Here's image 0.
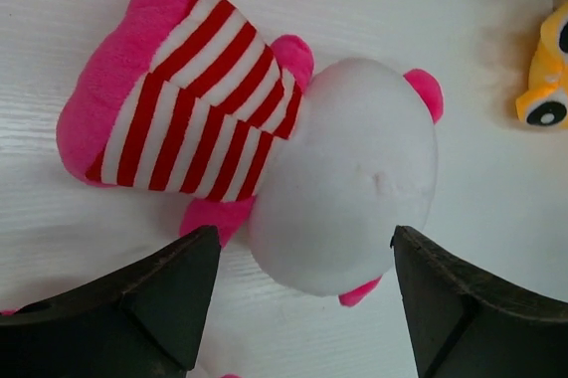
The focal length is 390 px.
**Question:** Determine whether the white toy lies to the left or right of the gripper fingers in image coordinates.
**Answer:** Left.

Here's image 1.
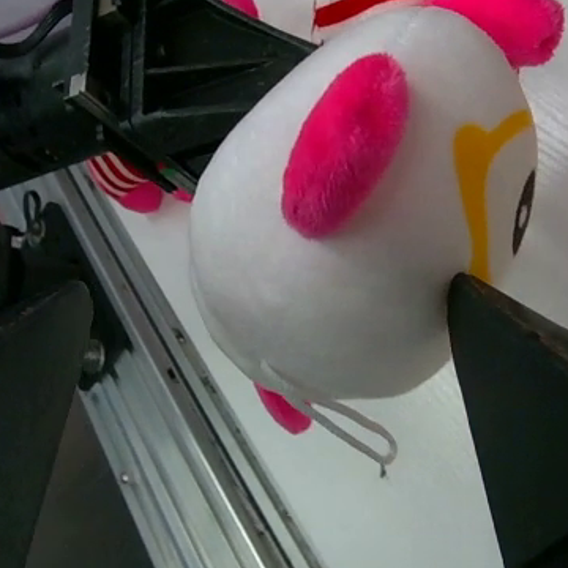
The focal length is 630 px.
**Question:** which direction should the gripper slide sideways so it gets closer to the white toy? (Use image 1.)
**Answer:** Right.

